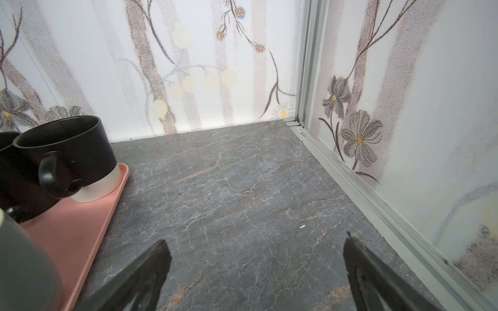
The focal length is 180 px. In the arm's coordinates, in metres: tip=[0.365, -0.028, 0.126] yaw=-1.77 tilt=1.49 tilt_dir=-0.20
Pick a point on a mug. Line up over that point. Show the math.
Mug: at (66, 146)
Spot straight below the gripper: below the image
Offset right in the image ≈ -0.236 m
Offset up in the image ≈ 0.139 m
Image right, in the arm's axes = (cos(yaw), sin(yaw)) = (cos(-1.77), sin(-1.77)) = (-0.198, -0.980)
Image up, in the arm's axes = (-sin(yaw), cos(yaw)) = (0.980, -0.198)
Move = offset right × image right + offset up × image up = -0.236 × (-0.198, -0.980) + 0.139 × (0.980, -0.198) = (0.183, 0.204) m
Target = tip + move = (0.365, -0.028) + (0.183, 0.204) = (0.548, 0.176) m
Length of the move = √(0.183² + 0.204²) = 0.274 m
Lined up already (within 0.02 m)? 0.274 ≥ 0.02, so no
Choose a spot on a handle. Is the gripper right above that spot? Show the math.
Handle: at (47, 170)
Spot straight below the gripper: below the image
Offset right in the image ≈ -0.238 m
Offset up in the image ≈ 0.109 m
Image right, in the arm's axes = (cos(yaw), sin(yaw)) = (cos(-1.77), sin(-1.77)) = (-0.198, -0.980)
Image up, in the arm's axes = (-sin(yaw), cos(yaw)) = (0.980, -0.198)
Move = offset right × image right + offset up × image up = -0.238 × (-0.198, -0.980) + 0.109 × (0.980, -0.198) = (0.154, 0.212) m
Target = tip + move = (0.365, -0.028) + (0.154, 0.212) = (0.519, 0.184) m
Length of the move = √(0.154² + 0.212²) = 0.262 m
Lined up (within 0.02 m)? 0.262 ≥ 0.02, so no
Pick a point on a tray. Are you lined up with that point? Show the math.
Tray: at (68, 230)
Spot straight below the gripper: below the image
Offset right in the image ≈ -0.251 m
Offset up in the image ≈ 0.094 m
Image right, in the arm's axes = (cos(yaw), sin(yaw)) = (cos(-1.77), sin(-1.77)) = (-0.198, -0.980)
Image up, in the arm's axes = (-sin(yaw), cos(yaw)) = (0.980, -0.198)
Move = offset right × image right + offset up × image up = -0.251 × (-0.198, -0.980) + 0.094 × (0.980, -0.198) = (0.142, 0.227) m
Target = tip + move = (0.365, -0.028) + (0.142, 0.227) = (0.507, 0.199) m
Length of the move = √(0.142² + 0.227²) = 0.268 m
Lined up (within 0.02 m)? 0.268 ≥ 0.02, so no
